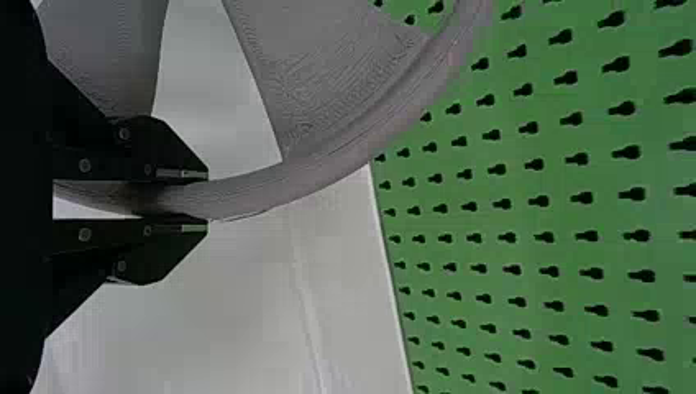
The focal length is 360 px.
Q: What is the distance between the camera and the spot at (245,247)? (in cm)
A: Approximately 46 cm.
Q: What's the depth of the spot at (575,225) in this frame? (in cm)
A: I'd say 46 cm.
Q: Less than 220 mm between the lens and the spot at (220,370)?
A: no
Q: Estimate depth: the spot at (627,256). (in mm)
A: About 426 mm from the camera.
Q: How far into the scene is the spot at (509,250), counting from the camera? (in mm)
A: 519 mm from the camera.
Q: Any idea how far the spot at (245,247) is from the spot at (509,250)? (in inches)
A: 15 in or so.
